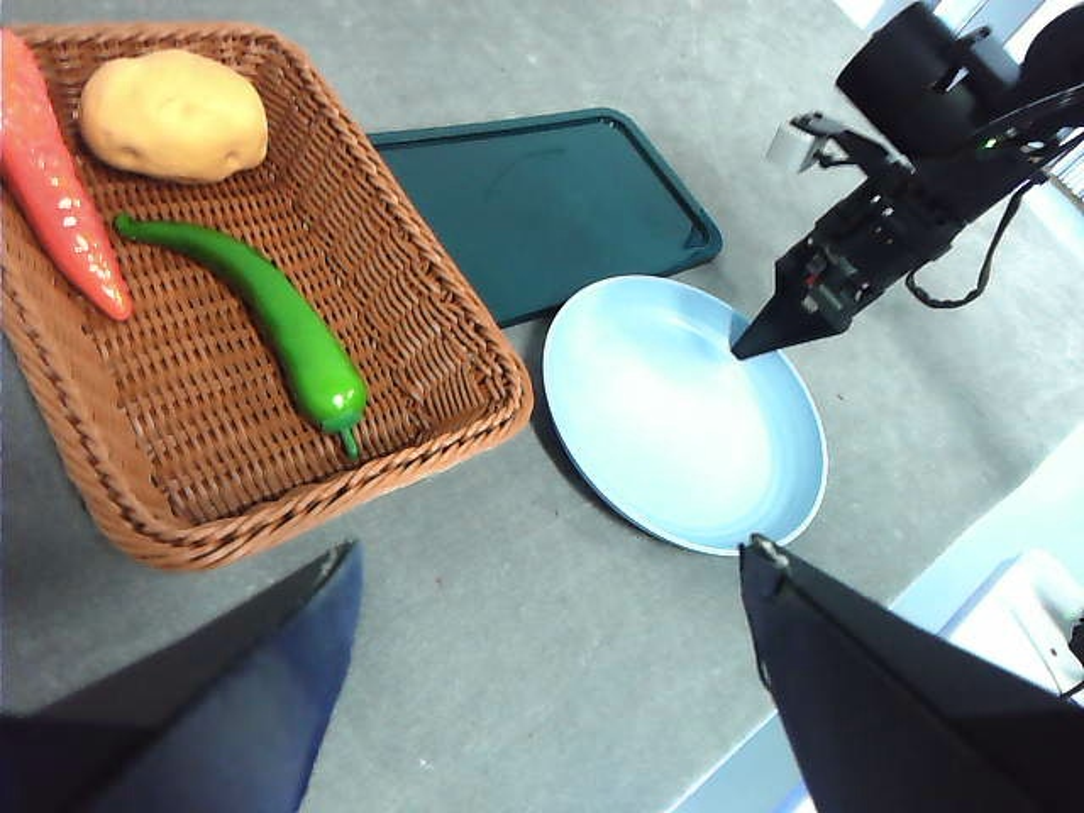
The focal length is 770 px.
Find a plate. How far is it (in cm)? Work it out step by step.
Pixel: (678, 417)
Edge pixels: (563, 304), (801, 531)
Size in the image = √((801 − 563)² + (531 − 304)²) = 329 px
Real size ≈ 19.9 cm
Depth = focal length × real size ÷ size in the image = 770 × 19.9 ÷ 329 = 46.6 cm
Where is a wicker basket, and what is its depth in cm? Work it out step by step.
Pixel: (495, 407)
Edge pixels: (16, 347), (392, 176)
Size in the image = √((392 − 16)² + (347 − 176)²) = 413 px
Real size ≈ 20.0 cm
Depth = focal length × real size ÷ size in the image = 770 × 20.0 ÷ 413 = 37.3 cm
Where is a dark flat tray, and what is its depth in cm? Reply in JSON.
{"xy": [536, 205], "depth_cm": 54.5}
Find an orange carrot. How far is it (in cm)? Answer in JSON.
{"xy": [51, 188], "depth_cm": 35.0}
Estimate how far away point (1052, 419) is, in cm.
67.3
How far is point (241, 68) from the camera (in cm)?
45.1
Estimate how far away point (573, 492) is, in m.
0.435
